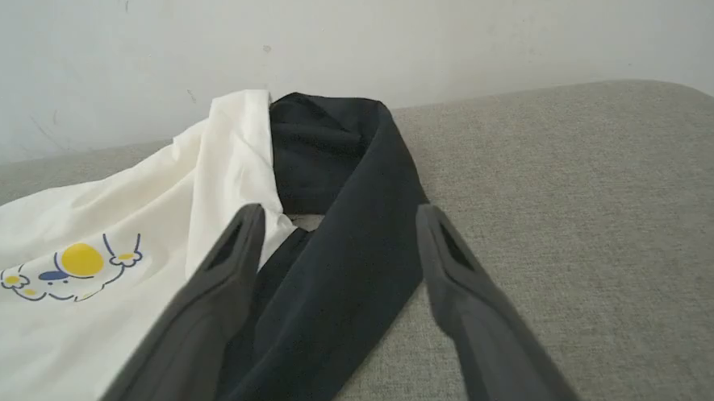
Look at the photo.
farther from camera (pixel (485,146) vs pixel (690,369)):
pixel (485,146)
Distance (pixel (690,369), pixel (378,48)) (centimetres):
40.6
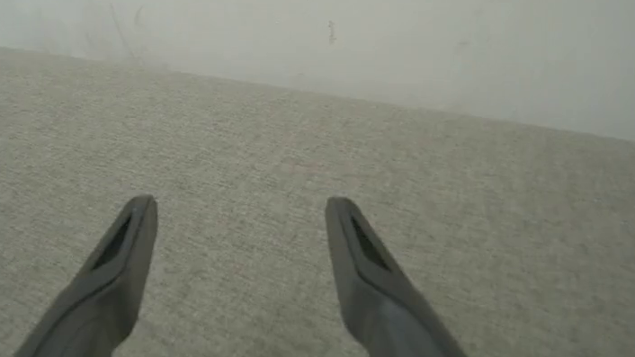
farther from camera (pixel (233,206) vs pixel (218,307)):
pixel (233,206)
Distance (pixel (218,307), pixel (233,206)) (centimetres):
4.9
